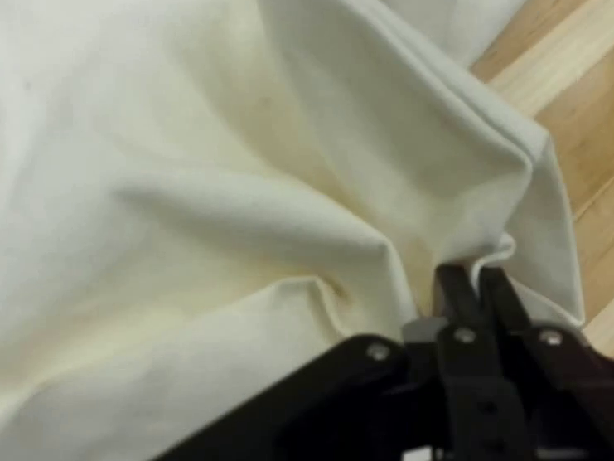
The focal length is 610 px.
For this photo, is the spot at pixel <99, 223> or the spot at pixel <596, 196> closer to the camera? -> That would be the spot at pixel <99, 223>.
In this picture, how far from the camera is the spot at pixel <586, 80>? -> The depth is 11.0in.
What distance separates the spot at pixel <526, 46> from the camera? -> Close to 10.4in.
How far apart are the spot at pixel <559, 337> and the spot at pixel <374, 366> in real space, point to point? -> Somewhere around 1.6in.
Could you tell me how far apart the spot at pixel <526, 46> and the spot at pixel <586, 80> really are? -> Somewhere around 1.5in.
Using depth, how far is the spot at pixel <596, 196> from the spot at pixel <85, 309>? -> I get 9.2in.
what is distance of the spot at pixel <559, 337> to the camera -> About 4.8in from the camera.
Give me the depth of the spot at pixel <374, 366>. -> Approximately 4.4in.
